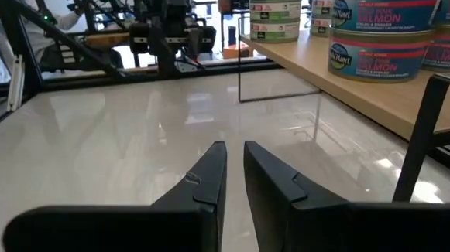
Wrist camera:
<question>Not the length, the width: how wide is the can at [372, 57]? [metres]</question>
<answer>Roughly 0.042 metres.</answer>
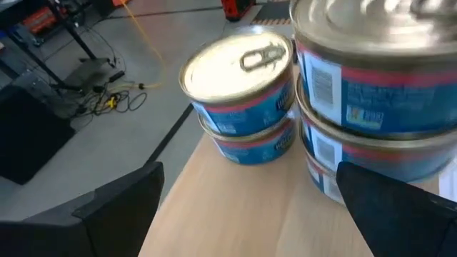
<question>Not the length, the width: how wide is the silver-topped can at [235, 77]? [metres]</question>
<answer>Roughly 0.071 metres.</answer>
